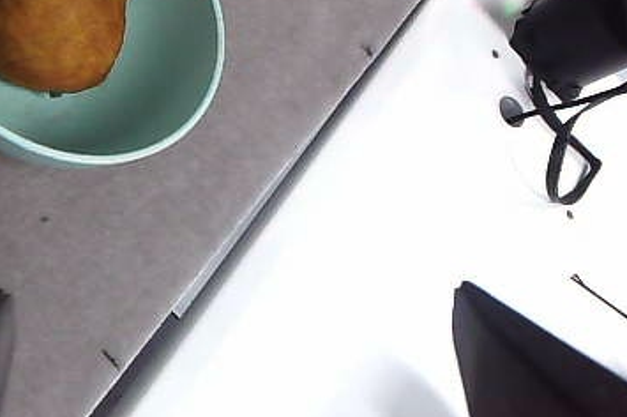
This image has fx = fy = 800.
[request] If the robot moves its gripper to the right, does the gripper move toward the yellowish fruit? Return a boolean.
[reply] false
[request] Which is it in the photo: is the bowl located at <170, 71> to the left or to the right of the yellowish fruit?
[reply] right
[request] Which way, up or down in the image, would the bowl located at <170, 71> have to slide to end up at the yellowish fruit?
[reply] up
